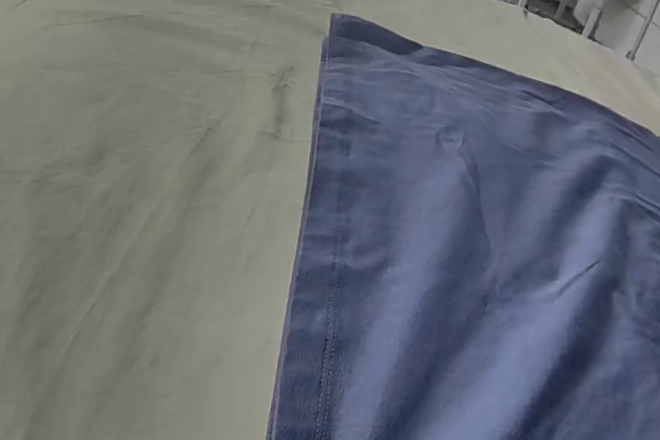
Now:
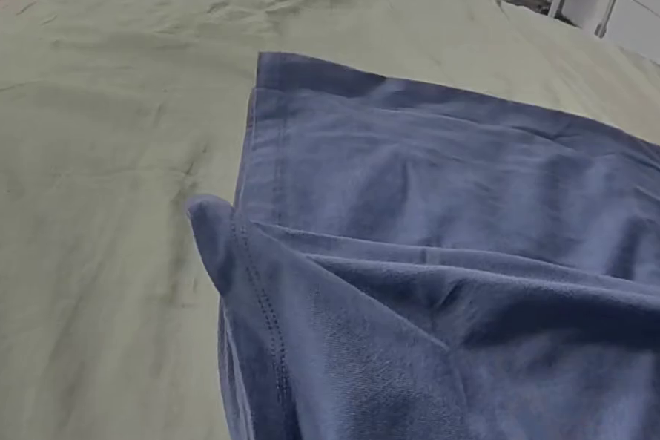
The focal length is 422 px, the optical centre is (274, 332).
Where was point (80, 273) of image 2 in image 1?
[209, 119]
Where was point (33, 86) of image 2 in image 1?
[139, 20]
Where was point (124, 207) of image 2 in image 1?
[238, 91]
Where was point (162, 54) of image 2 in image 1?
[247, 11]
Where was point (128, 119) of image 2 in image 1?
[230, 46]
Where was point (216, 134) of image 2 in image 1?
[300, 62]
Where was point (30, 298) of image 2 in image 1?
[170, 128]
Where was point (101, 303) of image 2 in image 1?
[228, 134]
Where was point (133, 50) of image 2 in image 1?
[222, 6]
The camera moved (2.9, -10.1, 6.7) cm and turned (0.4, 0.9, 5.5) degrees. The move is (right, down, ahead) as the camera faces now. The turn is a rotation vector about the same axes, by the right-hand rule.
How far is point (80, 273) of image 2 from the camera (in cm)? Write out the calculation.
Same point in image 1: (209, 119)
Lens distortion: too large to triangulate
Estimated depth ~ 17.4 cm
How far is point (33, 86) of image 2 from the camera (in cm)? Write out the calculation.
Same point in image 1: (139, 20)
Lens distortion: too large to triangulate
Estimated depth ~ 28.8 cm
